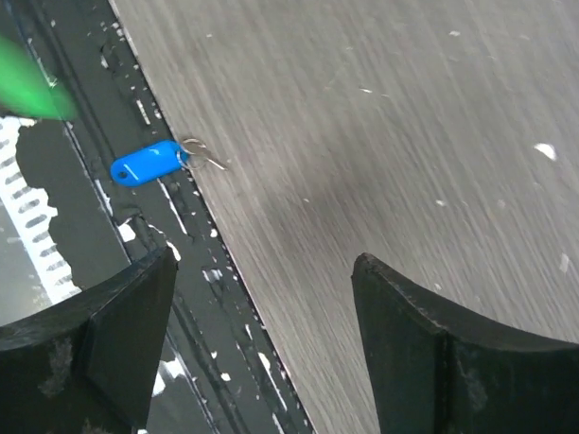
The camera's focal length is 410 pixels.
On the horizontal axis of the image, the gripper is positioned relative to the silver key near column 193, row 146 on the right.
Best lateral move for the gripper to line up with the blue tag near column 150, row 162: left.
